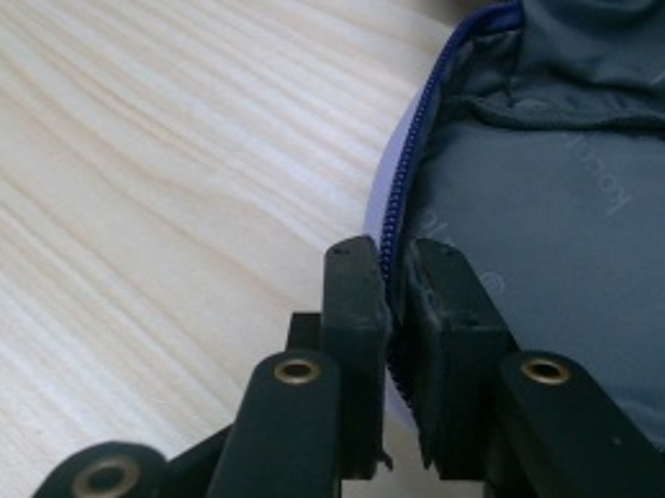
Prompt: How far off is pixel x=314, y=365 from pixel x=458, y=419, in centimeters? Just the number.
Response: 2.2

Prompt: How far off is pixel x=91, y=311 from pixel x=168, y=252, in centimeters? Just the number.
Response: 2.6

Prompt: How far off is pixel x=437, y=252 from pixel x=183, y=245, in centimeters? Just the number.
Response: 8.7

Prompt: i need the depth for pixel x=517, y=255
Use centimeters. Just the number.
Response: 14.3

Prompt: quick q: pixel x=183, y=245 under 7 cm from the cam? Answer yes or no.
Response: No

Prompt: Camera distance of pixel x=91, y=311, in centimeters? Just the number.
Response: 15.4

